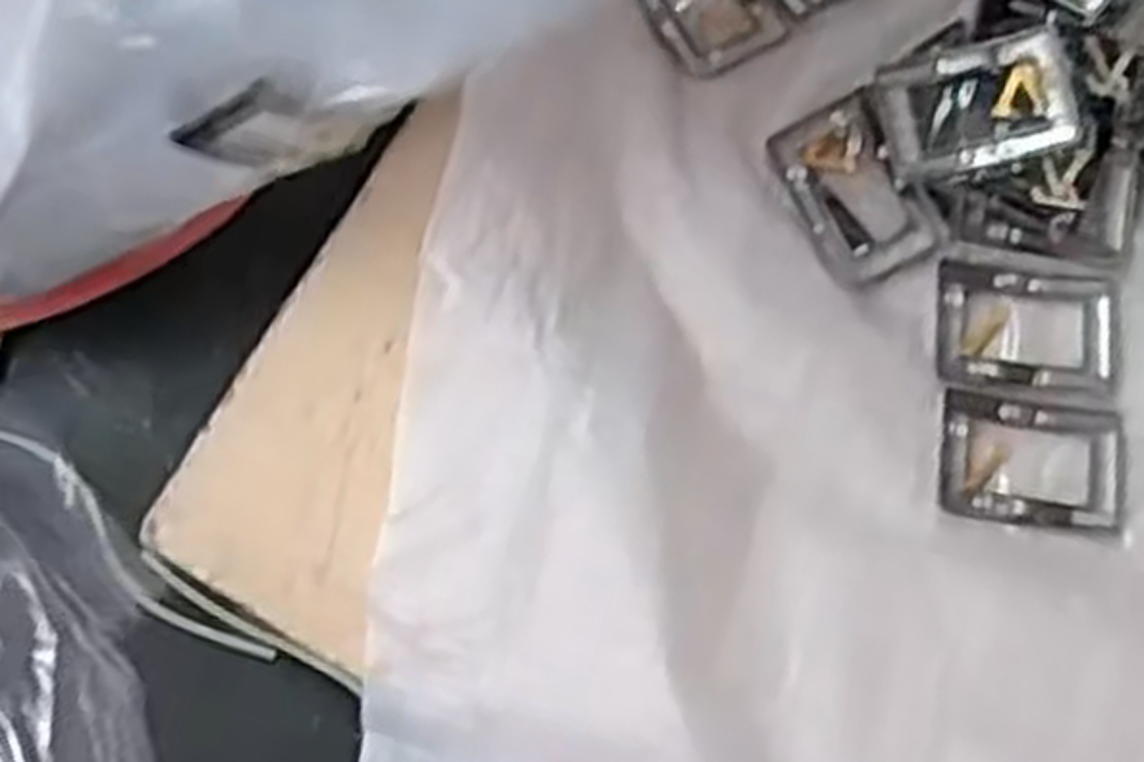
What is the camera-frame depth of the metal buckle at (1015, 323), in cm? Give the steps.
Edge pixels: (934, 331), (1117, 331)
Real span across the view: about 4.3 cm
Span in pixels = 1117 - 934 = 183 px
Focal length: about 1490 px
Distance from the camera = focal length * real span / span in pixels = 1490 * 4.3 / 183 = 35.0 cm
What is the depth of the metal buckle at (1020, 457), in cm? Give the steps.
Edge pixels: (938, 466), (1125, 466)
Real span across the view: about 4.3 cm
Span in pixels = 1125 - 938 = 187 px
Distance from the camera = focal length * real span / span in pixels = 1490 * 4.3 / 187 = 34.3 cm
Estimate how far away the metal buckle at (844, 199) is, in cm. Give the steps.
Edge pixels: (812, 112), (898, 274)
Real span across the view: about 4.4 cm
Span in pixels = sqrt((898 - 812)^2 + (274 - 112)^2) = 183 px
Distance from the camera = focal length * real span / span in pixels = 1490 * 4.4 / 183 = 35.8 cm
